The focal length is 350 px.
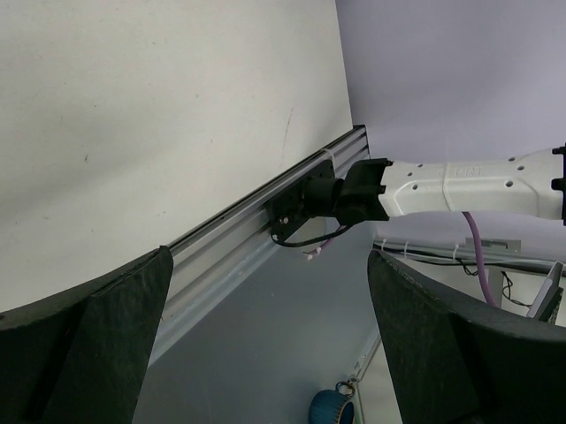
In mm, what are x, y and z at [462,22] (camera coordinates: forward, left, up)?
(593, -314, 333)

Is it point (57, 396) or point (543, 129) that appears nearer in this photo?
point (57, 396)

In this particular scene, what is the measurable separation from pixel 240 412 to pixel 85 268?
309mm

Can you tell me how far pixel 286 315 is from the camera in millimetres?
555

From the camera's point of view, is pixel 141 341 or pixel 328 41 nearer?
pixel 141 341

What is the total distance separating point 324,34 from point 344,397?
0.662 metres

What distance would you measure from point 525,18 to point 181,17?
0.538 meters

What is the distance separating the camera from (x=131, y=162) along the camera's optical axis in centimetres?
33.1

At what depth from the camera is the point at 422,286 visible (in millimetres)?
99

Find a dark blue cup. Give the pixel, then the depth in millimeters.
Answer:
[332,409], 608 millimeters

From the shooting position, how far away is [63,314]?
3.10 inches

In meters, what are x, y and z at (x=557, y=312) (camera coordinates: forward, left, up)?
(0.643, -0.519, -0.184)

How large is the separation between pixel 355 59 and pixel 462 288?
1.808ft

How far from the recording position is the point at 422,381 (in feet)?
0.303

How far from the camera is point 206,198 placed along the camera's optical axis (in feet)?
1.349

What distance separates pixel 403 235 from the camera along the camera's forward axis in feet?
2.719

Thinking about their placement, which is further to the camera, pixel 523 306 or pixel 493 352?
pixel 523 306

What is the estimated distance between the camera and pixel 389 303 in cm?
12.0
